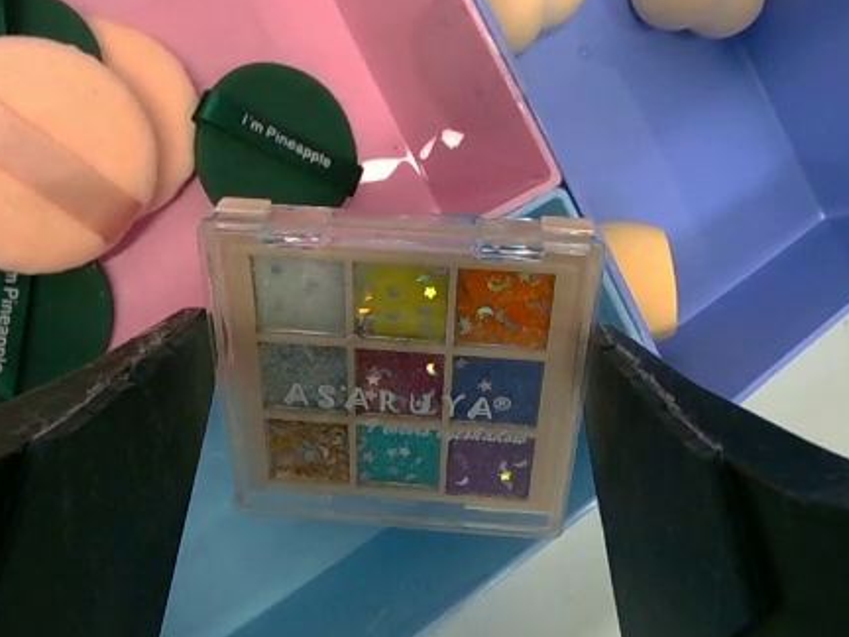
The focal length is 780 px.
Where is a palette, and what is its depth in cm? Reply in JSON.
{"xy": [399, 352], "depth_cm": 13.9}
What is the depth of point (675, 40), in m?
0.311
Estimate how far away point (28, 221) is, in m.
0.189
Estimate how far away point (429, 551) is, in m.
0.207
